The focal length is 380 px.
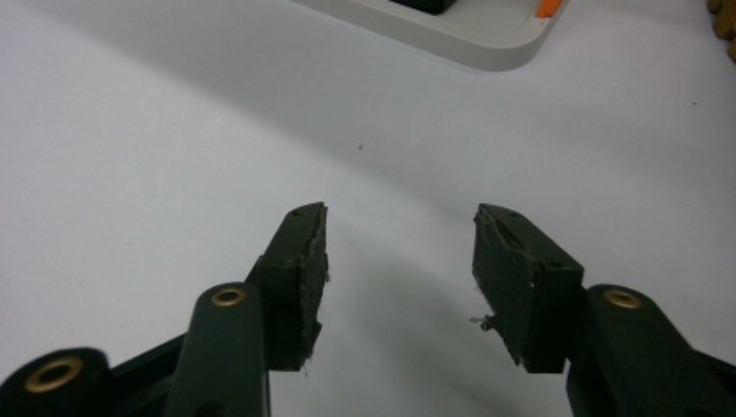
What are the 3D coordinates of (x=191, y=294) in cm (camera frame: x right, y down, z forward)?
(-5.8, 2.9, 12.5)

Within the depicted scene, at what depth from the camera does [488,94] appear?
16.1 cm

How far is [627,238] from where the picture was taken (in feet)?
0.41

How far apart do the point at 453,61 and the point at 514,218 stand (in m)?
0.11

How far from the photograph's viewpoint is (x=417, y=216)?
0.441ft

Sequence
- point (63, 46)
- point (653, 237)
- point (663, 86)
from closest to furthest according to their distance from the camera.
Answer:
point (653, 237) < point (663, 86) < point (63, 46)

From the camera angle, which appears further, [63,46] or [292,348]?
[63,46]

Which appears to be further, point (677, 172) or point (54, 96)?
point (54, 96)

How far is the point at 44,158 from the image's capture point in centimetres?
15.8

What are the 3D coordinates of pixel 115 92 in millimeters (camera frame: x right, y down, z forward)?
(-118, -54, 176)

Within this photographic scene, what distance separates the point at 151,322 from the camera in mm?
121

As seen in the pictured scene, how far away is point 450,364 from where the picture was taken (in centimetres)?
11.0

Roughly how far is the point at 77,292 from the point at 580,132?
194 millimetres

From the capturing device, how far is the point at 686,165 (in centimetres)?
13.9

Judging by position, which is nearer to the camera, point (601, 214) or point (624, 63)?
point (601, 214)

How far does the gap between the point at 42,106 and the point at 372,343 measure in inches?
7.32

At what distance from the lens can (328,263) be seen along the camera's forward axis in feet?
0.42

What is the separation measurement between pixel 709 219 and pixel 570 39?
9.8 centimetres

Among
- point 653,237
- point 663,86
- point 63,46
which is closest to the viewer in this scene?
point 653,237

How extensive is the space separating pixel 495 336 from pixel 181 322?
9.9 centimetres

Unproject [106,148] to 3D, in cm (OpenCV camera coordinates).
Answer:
(-11.1, -2.5, 15.9)

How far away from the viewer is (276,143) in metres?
0.15
